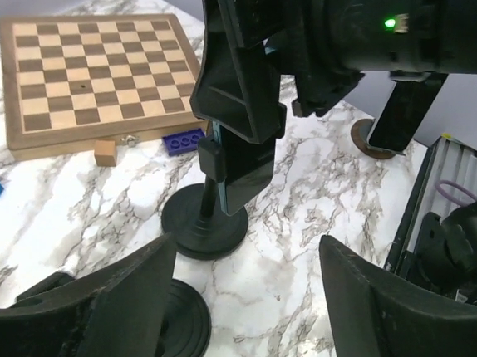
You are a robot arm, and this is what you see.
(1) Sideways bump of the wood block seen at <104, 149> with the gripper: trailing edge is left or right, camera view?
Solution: Right
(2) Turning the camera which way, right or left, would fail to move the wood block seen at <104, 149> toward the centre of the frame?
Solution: Right
